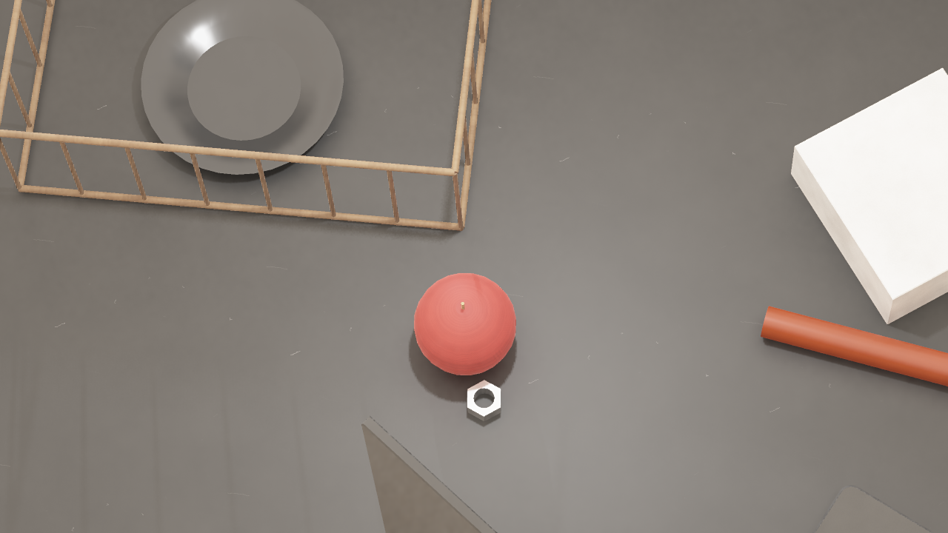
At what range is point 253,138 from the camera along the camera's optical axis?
2682 mm

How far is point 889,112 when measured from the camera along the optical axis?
2.611m

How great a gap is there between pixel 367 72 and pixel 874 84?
40.9cm

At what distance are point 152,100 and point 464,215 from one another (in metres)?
0.270

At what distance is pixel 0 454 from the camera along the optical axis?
2.600 m

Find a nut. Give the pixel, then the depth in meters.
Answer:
(481, 390), 2.594 meters

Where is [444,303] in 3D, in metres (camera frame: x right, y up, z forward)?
(-0.022, -0.028, 2.554)

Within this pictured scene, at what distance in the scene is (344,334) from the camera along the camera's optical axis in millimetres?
2624

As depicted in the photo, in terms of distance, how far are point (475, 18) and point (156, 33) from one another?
11.59 inches

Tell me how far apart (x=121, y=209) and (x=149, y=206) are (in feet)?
0.072

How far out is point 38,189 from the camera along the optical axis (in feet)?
8.761

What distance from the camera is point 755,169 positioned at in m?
2.660

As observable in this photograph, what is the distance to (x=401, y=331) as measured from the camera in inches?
103.27

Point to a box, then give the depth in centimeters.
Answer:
(886, 193), 258.7 centimeters

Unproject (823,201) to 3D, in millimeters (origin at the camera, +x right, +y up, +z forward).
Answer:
(273, 51, 2606)

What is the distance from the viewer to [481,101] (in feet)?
8.826
